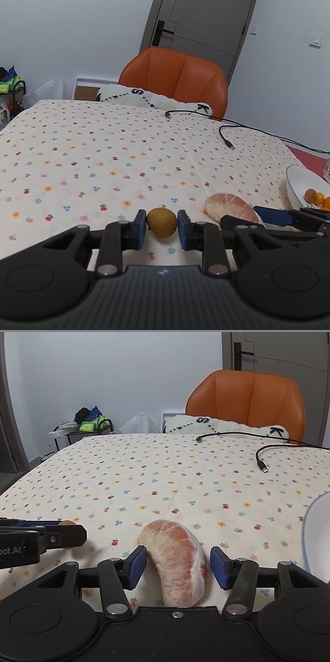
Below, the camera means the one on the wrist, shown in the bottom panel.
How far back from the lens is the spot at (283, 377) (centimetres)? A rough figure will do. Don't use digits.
Fifty-eight centimetres.
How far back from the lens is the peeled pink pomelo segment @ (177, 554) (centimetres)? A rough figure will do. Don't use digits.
Thirteen centimetres.
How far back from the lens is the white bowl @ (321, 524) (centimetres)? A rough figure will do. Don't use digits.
Fourteen centimetres.
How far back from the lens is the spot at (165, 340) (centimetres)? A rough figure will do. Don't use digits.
One hundred twenty-six centimetres.
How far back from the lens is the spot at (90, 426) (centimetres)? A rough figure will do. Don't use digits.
One hundred sixty-five centimetres.
